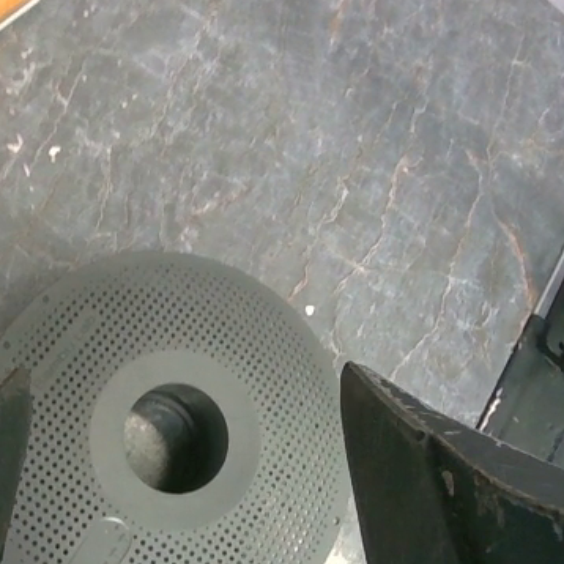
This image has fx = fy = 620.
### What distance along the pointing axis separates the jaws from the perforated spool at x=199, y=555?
That'd be 17 mm.

